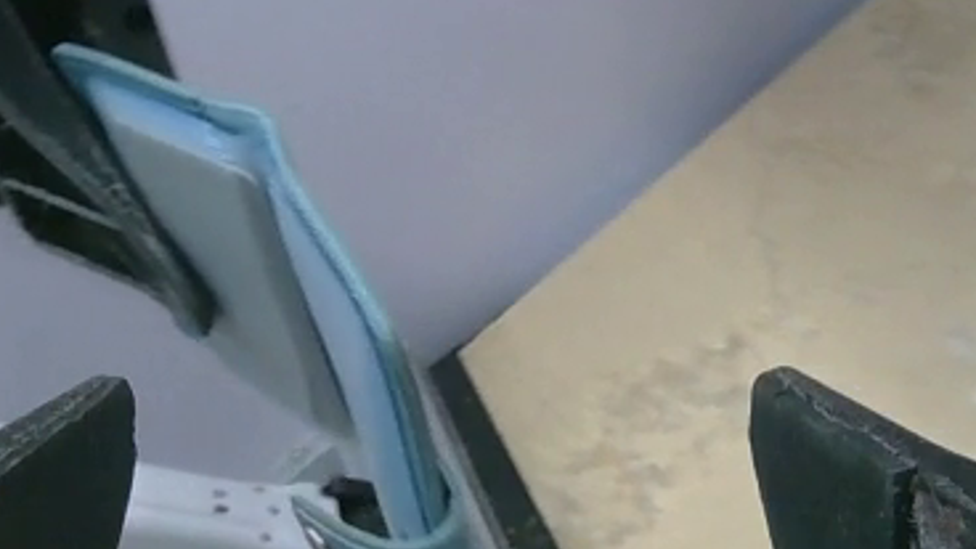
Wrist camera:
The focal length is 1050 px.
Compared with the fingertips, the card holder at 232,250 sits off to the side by forty-nine millimetres to the left.
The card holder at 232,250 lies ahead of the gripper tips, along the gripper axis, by seventy-five millimetres.
